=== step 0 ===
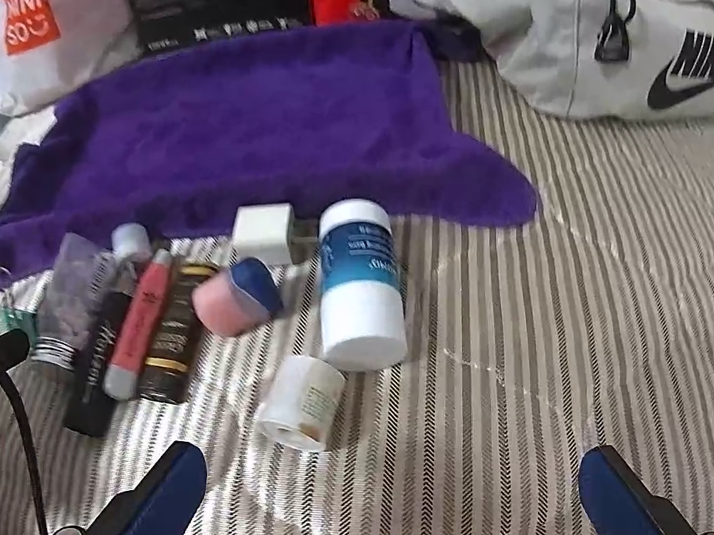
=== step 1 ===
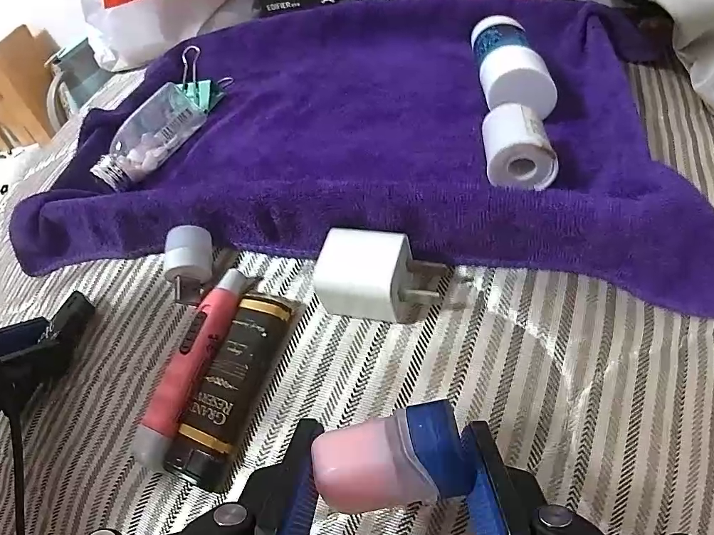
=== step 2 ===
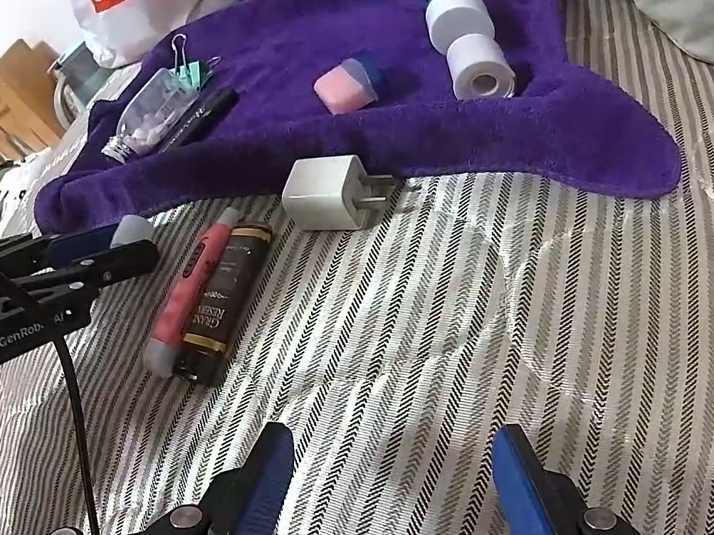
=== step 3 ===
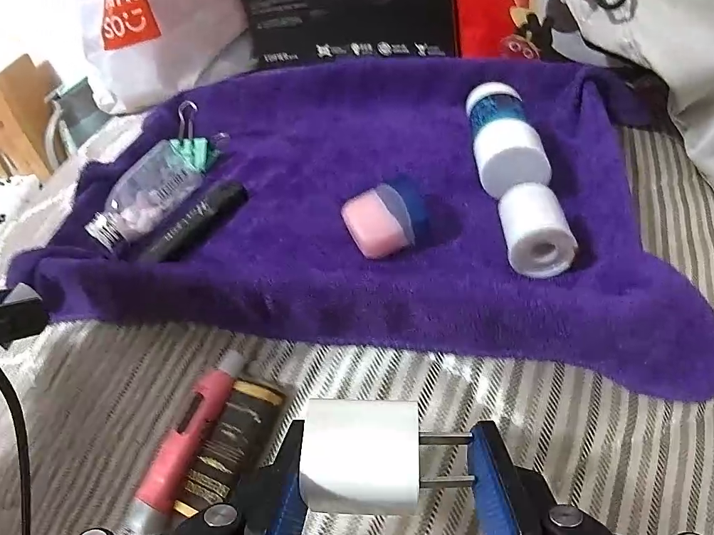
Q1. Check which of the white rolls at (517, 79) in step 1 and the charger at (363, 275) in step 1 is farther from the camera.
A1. The white rolls.

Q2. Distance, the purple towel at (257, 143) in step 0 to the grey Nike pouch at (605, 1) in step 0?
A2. 26.2cm.

